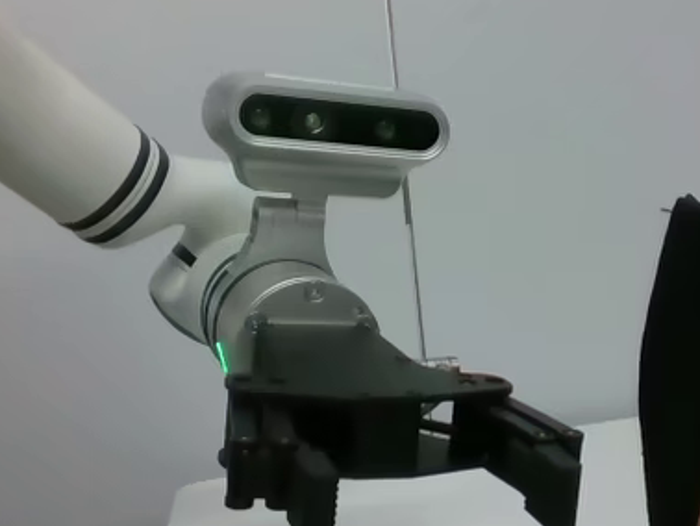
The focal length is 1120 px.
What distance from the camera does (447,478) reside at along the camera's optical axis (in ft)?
2.470

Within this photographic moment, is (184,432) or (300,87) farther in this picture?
(184,432)

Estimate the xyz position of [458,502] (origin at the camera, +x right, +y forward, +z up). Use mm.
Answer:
(68, 700, -150)

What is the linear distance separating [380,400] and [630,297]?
0.527 m

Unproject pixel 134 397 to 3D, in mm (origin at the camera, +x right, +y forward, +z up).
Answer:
(-154, 828, -97)

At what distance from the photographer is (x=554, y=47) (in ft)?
2.759

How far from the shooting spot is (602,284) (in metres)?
0.863

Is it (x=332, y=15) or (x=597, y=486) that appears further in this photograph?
(x=332, y=15)

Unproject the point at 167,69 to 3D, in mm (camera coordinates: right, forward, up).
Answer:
(-130, 817, 139)

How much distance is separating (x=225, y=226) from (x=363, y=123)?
0.476ft

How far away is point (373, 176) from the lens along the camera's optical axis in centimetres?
48.7

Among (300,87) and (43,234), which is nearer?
(300,87)

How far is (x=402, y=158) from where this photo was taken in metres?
0.473

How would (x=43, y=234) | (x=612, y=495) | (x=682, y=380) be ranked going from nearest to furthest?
(x=682, y=380), (x=612, y=495), (x=43, y=234)

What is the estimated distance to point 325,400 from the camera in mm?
380

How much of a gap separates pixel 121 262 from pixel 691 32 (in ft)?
1.517

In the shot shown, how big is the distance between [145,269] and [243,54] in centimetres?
17.0

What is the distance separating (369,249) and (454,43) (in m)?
0.167

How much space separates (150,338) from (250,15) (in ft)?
0.800

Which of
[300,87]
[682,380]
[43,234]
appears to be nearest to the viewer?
[682,380]

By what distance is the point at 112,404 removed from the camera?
0.827 metres

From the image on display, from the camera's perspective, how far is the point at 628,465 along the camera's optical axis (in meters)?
0.738

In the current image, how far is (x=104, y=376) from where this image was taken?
825mm
